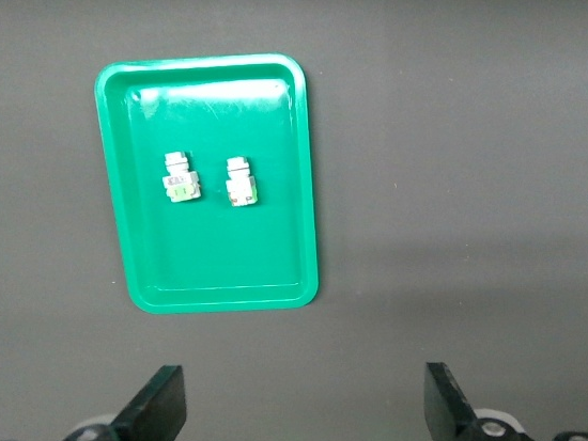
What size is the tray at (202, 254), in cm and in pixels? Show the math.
Real span ≈ 33.1 cm
Opposite edges: (198, 58), (215, 310)
Apparent span = √((215 − 198)² + (310 − 58)²) = 253 px
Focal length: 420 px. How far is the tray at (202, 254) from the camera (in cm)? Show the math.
Depth = focal length × real span / apparent span = 420 × 33.1 / 253 = 54.9 cm
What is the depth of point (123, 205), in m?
0.547
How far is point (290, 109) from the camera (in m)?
0.540
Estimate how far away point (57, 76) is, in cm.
53.5
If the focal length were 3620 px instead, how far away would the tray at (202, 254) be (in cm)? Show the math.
Depth = focal length × real span / apparent span = 3620 × 33.1 / 253 = 473.6 cm
